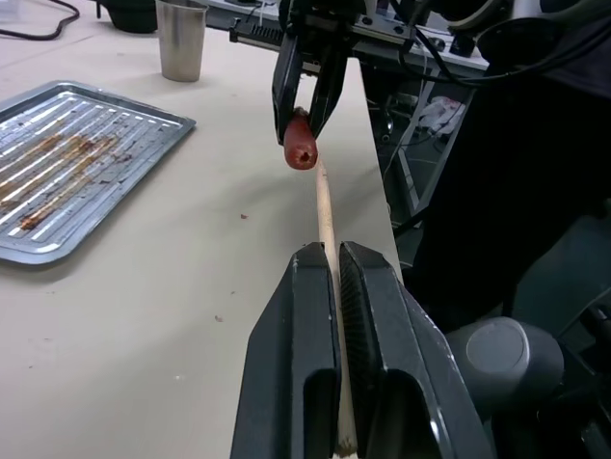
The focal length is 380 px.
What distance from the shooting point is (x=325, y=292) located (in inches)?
2.82

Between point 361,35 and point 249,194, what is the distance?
142mm

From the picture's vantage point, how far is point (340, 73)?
0.240 metres

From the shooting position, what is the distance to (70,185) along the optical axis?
25.8 cm

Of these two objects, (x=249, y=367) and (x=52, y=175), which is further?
(x=52, y=175)

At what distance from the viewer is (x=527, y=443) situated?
1.112 ft

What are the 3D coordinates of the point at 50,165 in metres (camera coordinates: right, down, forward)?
(-0.185, -0.047, 0.272)

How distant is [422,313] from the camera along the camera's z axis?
0.226 feet

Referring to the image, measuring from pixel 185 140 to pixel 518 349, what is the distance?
371mm

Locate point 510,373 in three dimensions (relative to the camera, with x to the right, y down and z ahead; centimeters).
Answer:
(18.9, 13.4, 34.7)

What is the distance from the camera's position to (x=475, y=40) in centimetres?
33.3

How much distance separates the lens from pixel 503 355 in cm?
35.9

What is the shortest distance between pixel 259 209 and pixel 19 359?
0.172 meters

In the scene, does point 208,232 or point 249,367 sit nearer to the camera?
point 249,367

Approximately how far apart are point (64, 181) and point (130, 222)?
60 mm

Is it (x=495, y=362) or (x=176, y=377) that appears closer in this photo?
(x=176, y=377)

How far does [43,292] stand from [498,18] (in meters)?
0.366

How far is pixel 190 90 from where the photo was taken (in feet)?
1.514

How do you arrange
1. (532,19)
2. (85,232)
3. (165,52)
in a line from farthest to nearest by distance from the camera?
(165,52), (532,19), (85,232)

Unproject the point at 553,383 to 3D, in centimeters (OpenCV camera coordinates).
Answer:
(22.6, 14.0, 34.0)

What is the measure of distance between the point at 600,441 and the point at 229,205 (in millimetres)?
324

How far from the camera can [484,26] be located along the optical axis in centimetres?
30.6

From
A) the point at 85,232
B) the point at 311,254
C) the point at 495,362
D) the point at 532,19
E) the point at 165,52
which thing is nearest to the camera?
the point at 311,254
